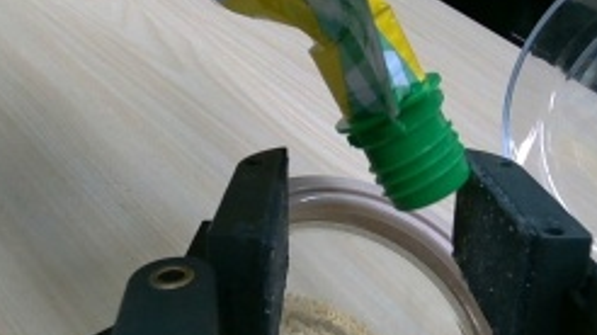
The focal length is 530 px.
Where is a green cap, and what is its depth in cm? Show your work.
Pixel: (411, 146)
Edge pixels: (398, 115), (444, 195)
Apparent span = √((444 − 398)² + (195 − 115)²) = 92 px
True span ≈ 1.7 cm
Depth = focal length × true span / apparent span = 530 × 1.7 / 92 = 9.8 cm
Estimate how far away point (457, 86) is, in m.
0.431
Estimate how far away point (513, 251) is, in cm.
7.7
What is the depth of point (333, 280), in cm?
23.8
